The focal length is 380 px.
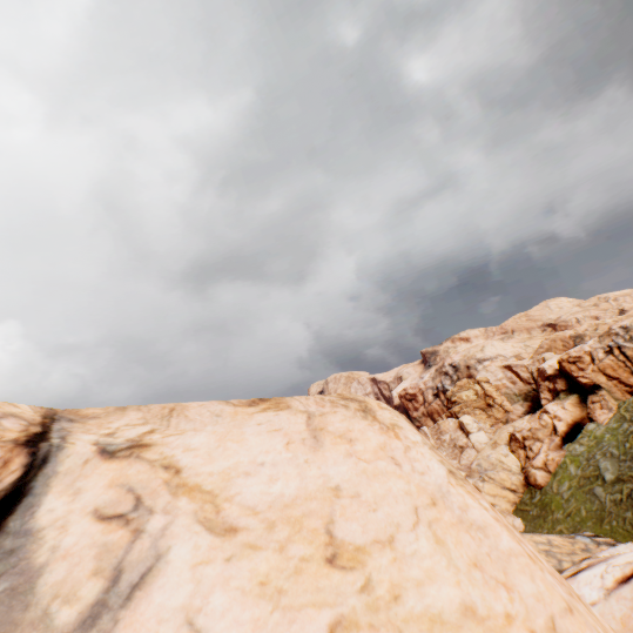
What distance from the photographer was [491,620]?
4.59 meters

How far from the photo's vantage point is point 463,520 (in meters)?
5.94

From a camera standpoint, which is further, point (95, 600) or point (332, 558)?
point (332, 558)

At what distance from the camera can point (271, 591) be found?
4284 millimetres

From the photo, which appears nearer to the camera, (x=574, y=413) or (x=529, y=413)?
(x=574, y=413)

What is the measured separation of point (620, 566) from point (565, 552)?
7.83 ft

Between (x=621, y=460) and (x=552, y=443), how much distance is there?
255 inches

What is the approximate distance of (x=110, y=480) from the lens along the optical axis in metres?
4.97

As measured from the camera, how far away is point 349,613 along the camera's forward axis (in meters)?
4.28

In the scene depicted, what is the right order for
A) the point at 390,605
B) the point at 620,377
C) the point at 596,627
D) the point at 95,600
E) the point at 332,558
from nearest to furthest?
the point at 95,600 → the point at 390,605 → the point at 332,558 → the point at 596,627 → the point at 620,377

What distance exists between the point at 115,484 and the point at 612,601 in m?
8.80

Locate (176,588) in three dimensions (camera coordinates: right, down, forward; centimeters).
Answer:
(-152, 294, 408)

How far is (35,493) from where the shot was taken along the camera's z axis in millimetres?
4438

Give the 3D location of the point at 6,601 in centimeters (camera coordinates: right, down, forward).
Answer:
(-306, 282, 367)

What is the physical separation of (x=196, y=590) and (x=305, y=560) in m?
1.29

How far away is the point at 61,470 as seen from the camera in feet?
15.5

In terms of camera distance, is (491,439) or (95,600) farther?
(491,439)

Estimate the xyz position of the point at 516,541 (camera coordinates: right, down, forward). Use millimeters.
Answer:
(3007, 3433, 5905)

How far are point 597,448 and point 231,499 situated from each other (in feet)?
125

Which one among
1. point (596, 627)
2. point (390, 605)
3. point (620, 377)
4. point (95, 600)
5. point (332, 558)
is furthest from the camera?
point (620, 377)

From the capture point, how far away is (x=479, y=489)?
119ft

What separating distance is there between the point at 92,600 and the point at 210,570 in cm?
119

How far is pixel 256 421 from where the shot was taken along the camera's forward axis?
23.0 feet
